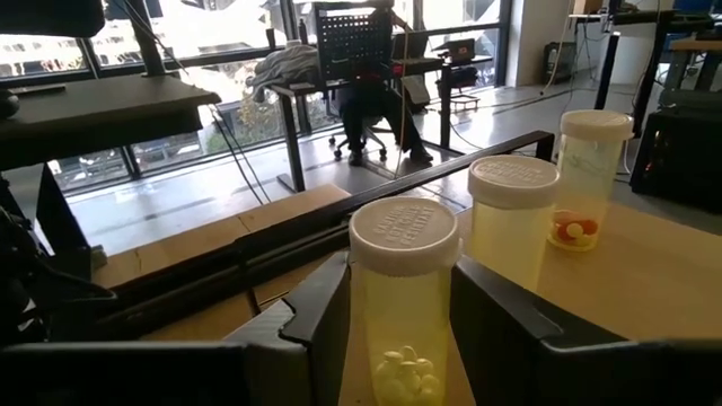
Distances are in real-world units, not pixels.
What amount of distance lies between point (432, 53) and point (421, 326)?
8.922 ft

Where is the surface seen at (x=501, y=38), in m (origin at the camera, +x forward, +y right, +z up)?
(4.626, 1.687, 2.086)

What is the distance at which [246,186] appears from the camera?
2.732 m

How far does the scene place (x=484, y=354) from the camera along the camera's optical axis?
3.10 inches

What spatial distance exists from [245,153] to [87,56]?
51.11 inches

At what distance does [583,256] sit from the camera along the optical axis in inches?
6.55

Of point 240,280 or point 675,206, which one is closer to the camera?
point 240,280

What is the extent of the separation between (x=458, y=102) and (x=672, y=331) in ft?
14.182

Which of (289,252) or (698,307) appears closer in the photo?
(698,307)

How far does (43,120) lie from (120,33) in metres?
2.690

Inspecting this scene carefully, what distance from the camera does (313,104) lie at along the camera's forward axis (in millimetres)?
3523

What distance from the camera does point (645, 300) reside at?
0.460 ft

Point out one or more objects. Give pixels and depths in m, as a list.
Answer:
- yellow bottle (403, 299): 0.090 m

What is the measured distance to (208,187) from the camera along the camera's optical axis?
9.052 feet

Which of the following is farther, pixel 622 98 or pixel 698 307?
pixel 622 98

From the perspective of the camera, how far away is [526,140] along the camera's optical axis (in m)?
0.220

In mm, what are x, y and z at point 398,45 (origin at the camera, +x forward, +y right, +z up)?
(2323, 192, 1001)

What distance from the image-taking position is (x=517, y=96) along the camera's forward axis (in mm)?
4493
